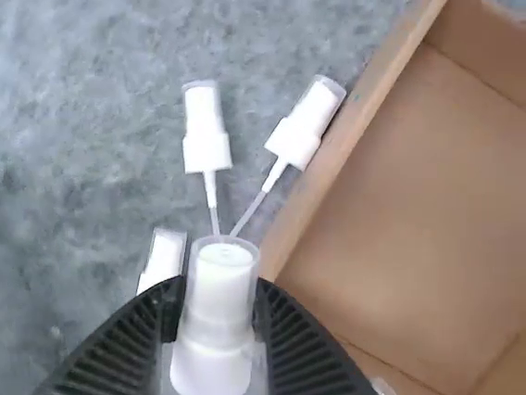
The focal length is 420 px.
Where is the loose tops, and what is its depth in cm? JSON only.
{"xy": [206, 139], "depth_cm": 22.4}
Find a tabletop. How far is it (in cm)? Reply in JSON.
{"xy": [45, 139], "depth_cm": 23.4}
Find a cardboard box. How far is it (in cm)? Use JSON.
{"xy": [415, 213], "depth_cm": 23.9}
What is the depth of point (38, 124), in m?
0.23
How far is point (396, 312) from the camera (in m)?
0.25
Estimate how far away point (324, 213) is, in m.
0.24
